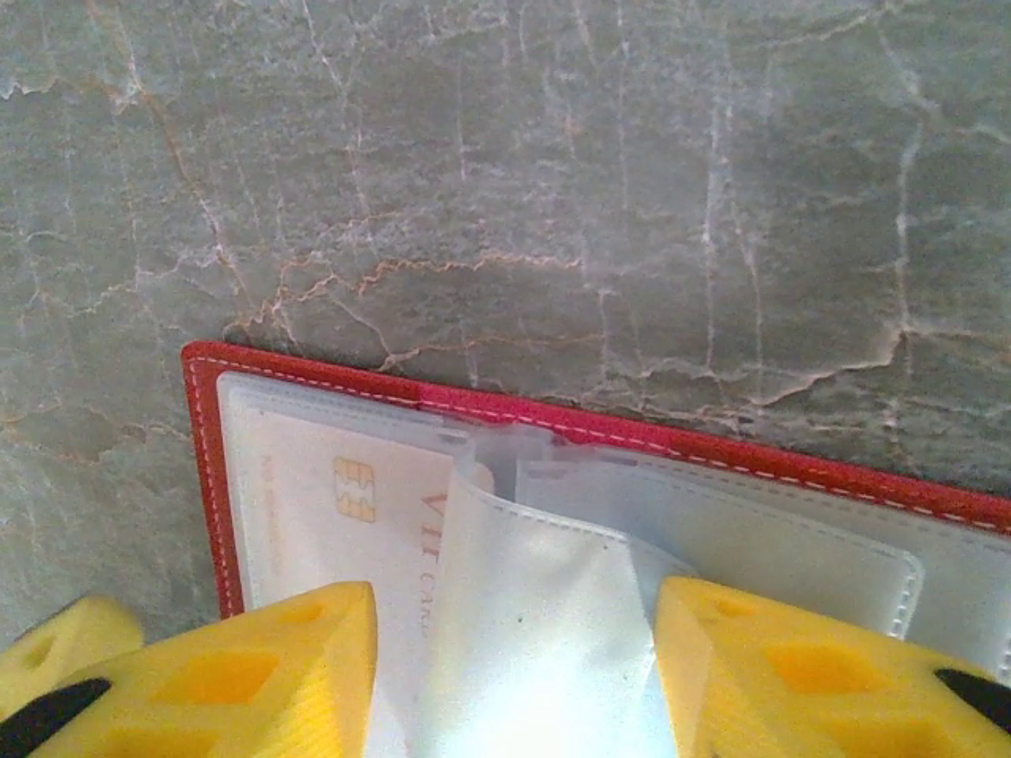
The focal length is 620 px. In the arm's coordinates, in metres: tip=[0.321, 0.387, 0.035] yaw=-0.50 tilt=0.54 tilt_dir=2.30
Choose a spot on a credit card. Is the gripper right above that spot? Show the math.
Credit card: at (345, 545)
Spot straight below the gripper: (520, 598)
Error right in the picture ≈ -0.043 m
Error up in the picture ≈ -0.006 m, after correcting for the viewing angle (in raw pixels, the point is above the landing spot)
Picture right, in the arm's axes = (cos(yaw), sin(yaw)) = (cos(-0.50), sin(-0.50)) = (0.878, -0.479)
Picture up, in the arm's axes = (-sin(yaw), cos(yaw)) = (0.479, 0.878)
Move = error right × picture right + error up × picture up = -0.043 × (0.878, -0.479) + (-0.006) × (0.479, 0.878) = (-0.041, 0.015) m
New position = tip + move = (0.321, 0.387) + (-0.041, 0.015) = (0.280, 0.402) m
Length of the move = √((-0.041)² + 0.015²) = 0.044 m
Lined up (within 0.02 m)? 0.044 ≥ 0.02, so no
